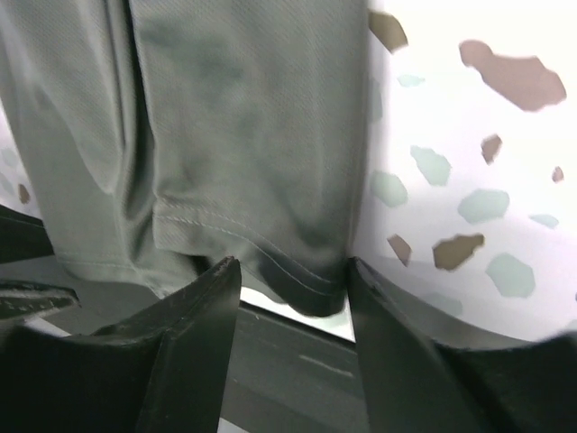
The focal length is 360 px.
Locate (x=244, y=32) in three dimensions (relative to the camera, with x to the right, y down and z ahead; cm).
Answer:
(-1.7, -6.3, 11.8)

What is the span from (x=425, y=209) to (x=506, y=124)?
0.04 meters

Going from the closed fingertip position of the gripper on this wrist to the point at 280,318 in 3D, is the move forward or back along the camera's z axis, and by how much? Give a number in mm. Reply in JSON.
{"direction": "forward", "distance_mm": 35}

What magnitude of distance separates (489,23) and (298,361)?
168 millimetres

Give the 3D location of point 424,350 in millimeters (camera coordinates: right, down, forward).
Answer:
(22, 22, 60)

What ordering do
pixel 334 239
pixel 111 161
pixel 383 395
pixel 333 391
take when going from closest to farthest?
pixel 383 395
pixel 334 239
pixel 111 161
pixel 333 391

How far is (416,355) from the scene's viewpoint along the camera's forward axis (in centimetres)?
6.4

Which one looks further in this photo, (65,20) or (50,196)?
(50,196)

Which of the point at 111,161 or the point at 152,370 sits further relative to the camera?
the point at 111,161

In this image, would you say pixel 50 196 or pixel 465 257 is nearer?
pixel 465 257

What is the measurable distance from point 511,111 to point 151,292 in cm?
21.3

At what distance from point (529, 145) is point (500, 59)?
2.6 cm

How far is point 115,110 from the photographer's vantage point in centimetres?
15.0

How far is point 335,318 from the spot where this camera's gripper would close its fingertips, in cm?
3.9

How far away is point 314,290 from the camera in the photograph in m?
0.15

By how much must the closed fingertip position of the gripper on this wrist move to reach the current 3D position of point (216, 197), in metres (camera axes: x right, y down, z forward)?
(-0.032, -0.028, 0.001)

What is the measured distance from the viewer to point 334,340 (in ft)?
0.57

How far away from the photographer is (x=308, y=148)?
12.7 cm

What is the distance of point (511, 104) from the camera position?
0.327 ft

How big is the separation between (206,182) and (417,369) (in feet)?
0.37

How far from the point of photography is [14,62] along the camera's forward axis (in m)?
0.18

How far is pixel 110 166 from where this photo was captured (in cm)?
16.5

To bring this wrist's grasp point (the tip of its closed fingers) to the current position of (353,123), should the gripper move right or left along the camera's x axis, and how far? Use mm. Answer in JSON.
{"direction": "right", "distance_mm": 21}

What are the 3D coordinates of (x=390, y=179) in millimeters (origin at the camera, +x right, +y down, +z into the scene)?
(34, -15, 126)

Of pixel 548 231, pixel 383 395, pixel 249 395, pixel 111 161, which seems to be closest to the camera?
pixel 383 395

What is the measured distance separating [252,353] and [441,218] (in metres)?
0.14

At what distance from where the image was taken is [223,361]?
11.2cm
